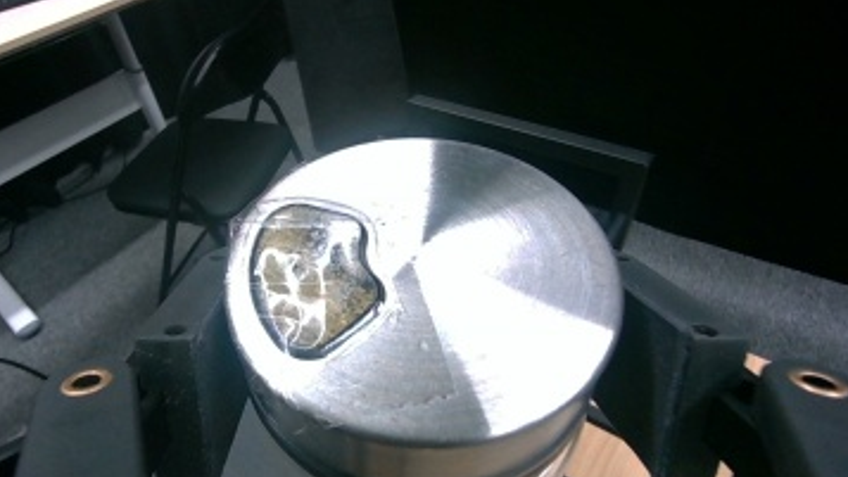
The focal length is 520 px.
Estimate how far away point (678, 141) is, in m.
1.145
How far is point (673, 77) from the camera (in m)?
1.068
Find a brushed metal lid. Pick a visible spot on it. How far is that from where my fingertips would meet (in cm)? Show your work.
Where the fingertips would meet: pixel (412, 274), depth ≈ 11.4 cm
Brushed metal lid: pixel (459, 300), depth ≈ 7.6 cm
Forward = object depth − fingertip depth = 7.6 − 11.4 = -3.8 cm
Right of the fingertips ≈ 0.4 cm
Down from the fingertips ≈ 0.1 cm
Total distance = √(forward² + right² + down²) = √((-3.8)² + 0.4² + 0.1²) = 3.8 cm
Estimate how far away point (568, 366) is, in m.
0.068
